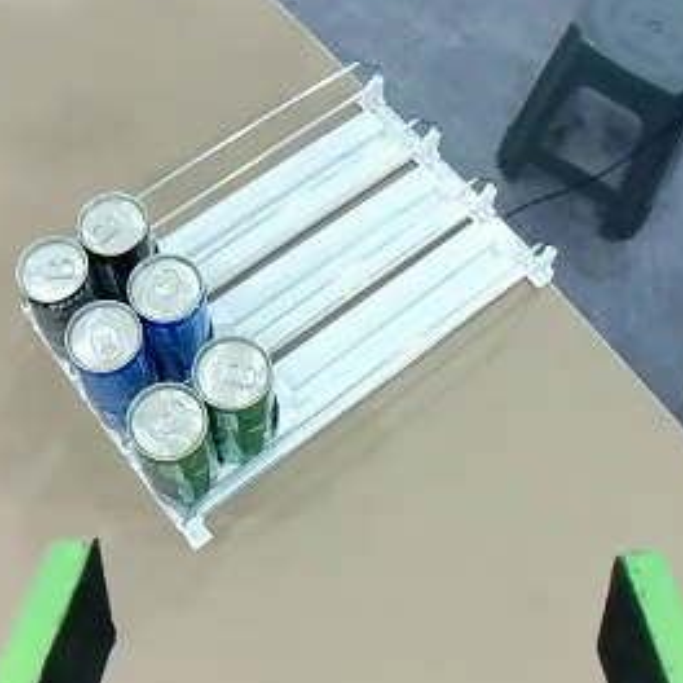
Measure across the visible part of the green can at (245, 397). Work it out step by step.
True size: about 4.3 cm
Edges: (205, 403), (272, 394)
Size in the image = sqrt((272 - 205)^2 + (403 - 394)^2) = 68 px
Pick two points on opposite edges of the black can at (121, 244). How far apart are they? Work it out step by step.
True size: about 4.6 cm
Edges: (89, 254), (151, 235)
Size in the image = sqrt((151 - 89)^2 + (254 - 235)^2) = 65 px
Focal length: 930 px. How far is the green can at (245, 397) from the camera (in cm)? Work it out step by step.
Depth = focal length * true size / size in the image = 930 * 4.3 / 68 = 58.8 cm
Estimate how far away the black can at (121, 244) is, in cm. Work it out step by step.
Depth = focal length * true size / size in the image = 930 * 4.6 / 65 = 65.8 cm
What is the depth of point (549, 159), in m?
1.87
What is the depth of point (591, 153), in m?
1.89
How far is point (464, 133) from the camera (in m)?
1.94
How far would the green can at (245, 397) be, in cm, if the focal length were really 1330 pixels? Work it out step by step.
Depth = focal length * true size / size in the image = 1330 * 4.3 / 68 = 84.1 cm
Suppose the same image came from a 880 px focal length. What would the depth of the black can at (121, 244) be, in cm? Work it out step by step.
Depth = focal length * true size / size in the image = 880 * 4.6 / 65 = 62.3 cm
